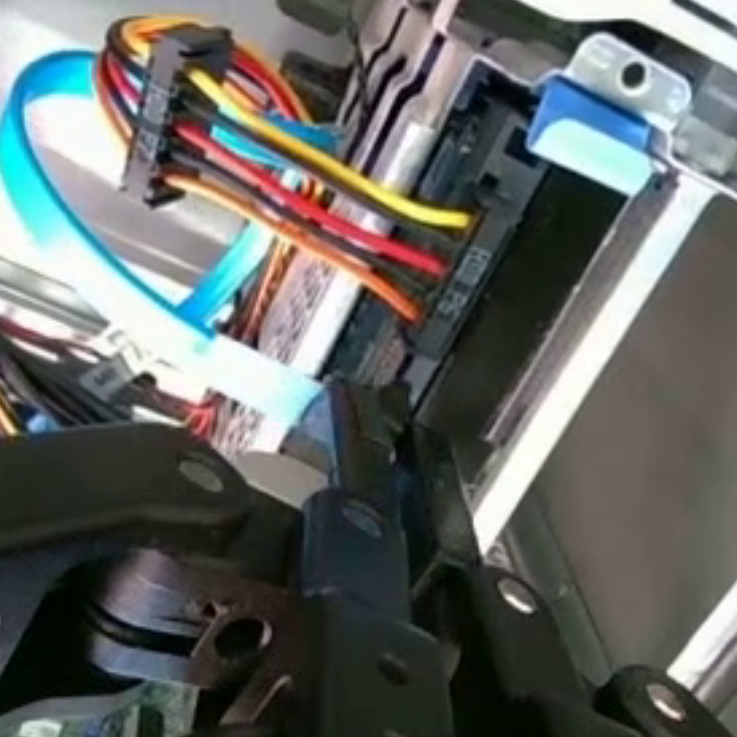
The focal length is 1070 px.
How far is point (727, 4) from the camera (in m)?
0.126
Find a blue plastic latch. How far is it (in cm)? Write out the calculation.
Pixel: (579, 133)
Endpoints: (538, 111), (654, 169)
Size in pixels = √((654 - 538)² + (169 - 111)²) = 130 px
True size ≈ 1.7 cm
Depth = focal length · true size / size in pixels = 1070 · 1.7 / 130 = 14.0 cm
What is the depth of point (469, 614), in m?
0.120
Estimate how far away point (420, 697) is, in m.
0.090
